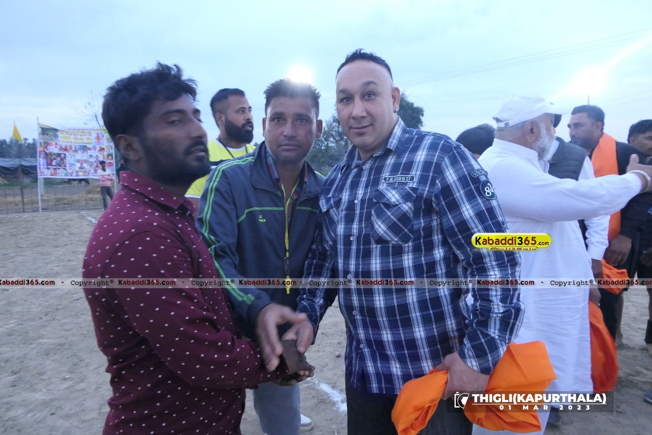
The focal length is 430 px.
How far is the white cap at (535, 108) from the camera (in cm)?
160.0
